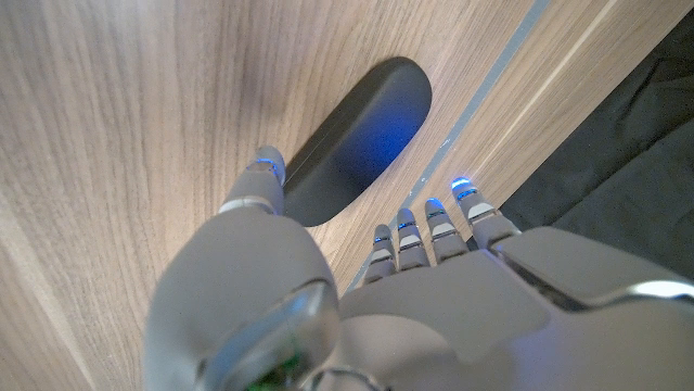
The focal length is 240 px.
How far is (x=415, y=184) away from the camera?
312 millimetres

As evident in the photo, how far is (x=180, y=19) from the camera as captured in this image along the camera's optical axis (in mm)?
123

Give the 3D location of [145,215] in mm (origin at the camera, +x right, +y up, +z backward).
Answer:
(-159, -6, -189)

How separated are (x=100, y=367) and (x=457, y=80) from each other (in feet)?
1.678

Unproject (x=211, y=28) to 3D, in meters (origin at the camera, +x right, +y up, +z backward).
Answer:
(-0.074, 0.089, -0.131)

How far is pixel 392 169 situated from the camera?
272 millimetres

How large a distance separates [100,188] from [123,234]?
4.4cm

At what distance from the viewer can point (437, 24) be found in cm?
17.8

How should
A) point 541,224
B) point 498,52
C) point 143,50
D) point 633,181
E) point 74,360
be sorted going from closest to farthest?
1. point 143,50
2. point 498,52
3. point 74,360
4. point 633,181
5. point 541,224

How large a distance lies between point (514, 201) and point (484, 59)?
0.417 metres

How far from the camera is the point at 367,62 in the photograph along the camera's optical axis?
0.177m

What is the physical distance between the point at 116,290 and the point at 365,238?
0.911 ft

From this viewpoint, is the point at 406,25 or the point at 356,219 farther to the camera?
the point at 356,219

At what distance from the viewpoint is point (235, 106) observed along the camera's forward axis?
0.162m

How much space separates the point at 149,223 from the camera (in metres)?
0.195

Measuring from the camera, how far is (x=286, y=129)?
18.8cm

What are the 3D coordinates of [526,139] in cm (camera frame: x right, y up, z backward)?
(25.6, 8.9, -34.5)

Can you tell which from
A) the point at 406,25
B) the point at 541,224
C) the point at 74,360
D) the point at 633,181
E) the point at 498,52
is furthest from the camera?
the point at 541,224

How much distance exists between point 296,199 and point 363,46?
120 millimetres

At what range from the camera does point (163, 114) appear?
0.148m

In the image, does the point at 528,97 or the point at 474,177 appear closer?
the point at 528,97

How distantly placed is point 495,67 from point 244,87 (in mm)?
226

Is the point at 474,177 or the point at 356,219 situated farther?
the point at 474,177
